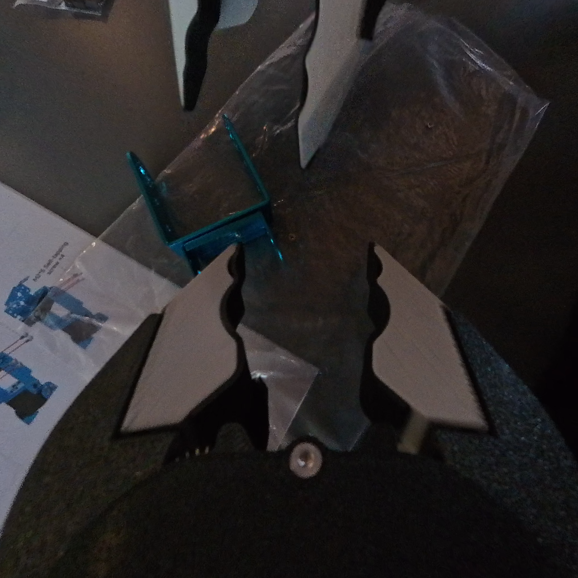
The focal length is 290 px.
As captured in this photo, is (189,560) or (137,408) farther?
(137,408)

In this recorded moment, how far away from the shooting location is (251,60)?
0.191 metres

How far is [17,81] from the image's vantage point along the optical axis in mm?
193

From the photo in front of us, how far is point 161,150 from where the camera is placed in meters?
0.180

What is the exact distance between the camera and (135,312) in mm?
163

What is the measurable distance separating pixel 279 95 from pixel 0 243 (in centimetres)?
18.5

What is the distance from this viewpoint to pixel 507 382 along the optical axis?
0.067 meters

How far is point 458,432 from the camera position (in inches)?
2.35

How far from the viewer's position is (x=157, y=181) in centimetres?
17.6

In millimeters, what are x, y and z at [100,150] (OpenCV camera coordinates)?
(-114, -85, 182)

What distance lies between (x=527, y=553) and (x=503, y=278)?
0.506 feet

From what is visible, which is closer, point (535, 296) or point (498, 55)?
point (535, 296)

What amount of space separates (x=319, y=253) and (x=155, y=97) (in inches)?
5.83

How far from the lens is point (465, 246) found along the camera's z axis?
0.531ft

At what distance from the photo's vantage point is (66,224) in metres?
0.174

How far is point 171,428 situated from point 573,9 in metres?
0.362

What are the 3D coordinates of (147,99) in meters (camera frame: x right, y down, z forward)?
(-0.090, -0.123, 0.187)

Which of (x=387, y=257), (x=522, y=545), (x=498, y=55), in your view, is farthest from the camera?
(x=498, y=55)

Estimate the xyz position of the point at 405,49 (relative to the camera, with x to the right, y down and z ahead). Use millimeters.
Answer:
(82, -169, 188)

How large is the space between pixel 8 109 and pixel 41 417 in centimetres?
18.6

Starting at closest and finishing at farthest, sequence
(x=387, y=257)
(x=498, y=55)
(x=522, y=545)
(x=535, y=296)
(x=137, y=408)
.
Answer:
1. (x=522, y=545)
2. (x=137, y=408)
3. (x=387, y=257)
4. (x=535, y=296)
5. (x=498, y=55)

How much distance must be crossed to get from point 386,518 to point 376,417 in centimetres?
3.1

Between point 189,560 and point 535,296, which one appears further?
point 535,296
